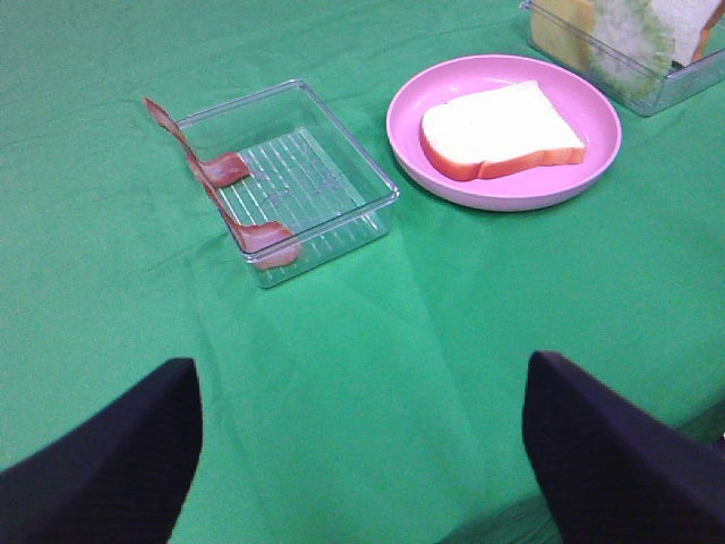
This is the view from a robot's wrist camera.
Prompt: if the gripper stays where it is, does the plate at (x=542, y=186) have to go left to line up with it? Reply YES or NO.
Response: YES

Prompt: If the goal is to move the gripper away from the bread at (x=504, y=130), is the correct sideways direction left or right?
Response: left

